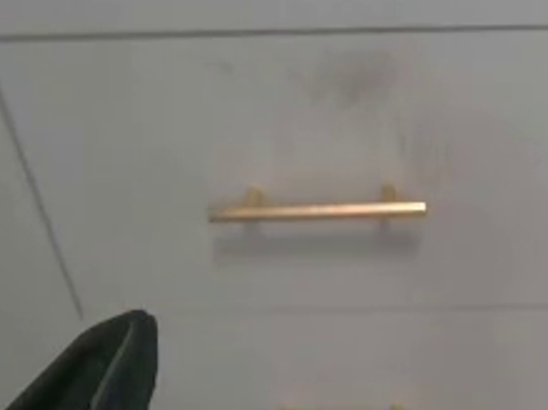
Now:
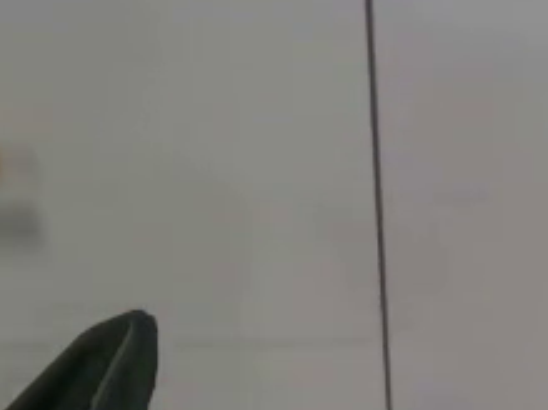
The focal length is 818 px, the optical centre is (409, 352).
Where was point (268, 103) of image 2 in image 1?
out of view
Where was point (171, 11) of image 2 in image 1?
out of view
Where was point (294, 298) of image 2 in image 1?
out of view
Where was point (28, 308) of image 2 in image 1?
out of view
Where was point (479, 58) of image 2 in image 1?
out of view
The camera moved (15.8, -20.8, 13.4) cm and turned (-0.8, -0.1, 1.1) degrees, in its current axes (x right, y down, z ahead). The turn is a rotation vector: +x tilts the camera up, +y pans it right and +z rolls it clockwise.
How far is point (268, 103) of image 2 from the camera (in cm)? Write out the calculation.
Match in image 1: out of view, so can't triangulate
Estimated depth: about 25.8 cm
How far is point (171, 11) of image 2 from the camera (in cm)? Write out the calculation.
Match in image 1: out of view, so can't triangulate
Estimated depth: about 23.5 cm
